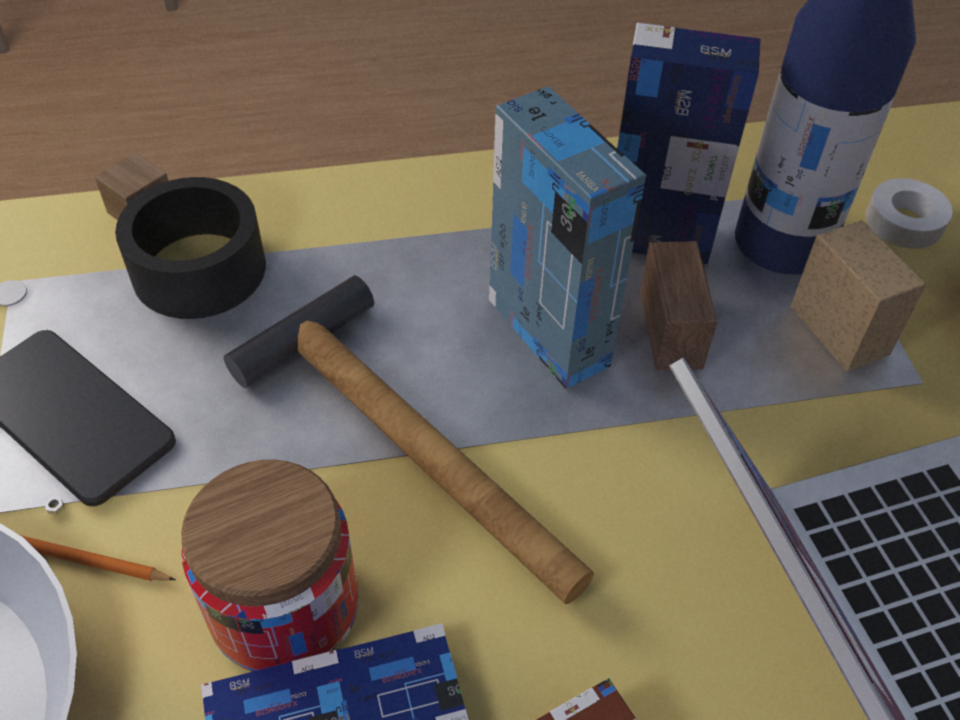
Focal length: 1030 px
Q: What's the straight distance from the box seen at [685, 128] over to the nut seen at [53, 502]? Measure in millimeters.
A: About 475 millimetres.
Q: Find the distance between the hammer seen at [407, 429] and the block seen at [677, 304]. Measure in millimeters.
A: About 198 millimetres.
Q: How far apart are the spot at [480, 239] and the spot at [200, 522] in real space, point to point? Measure in millimeters.
A: About 353 millimetres.
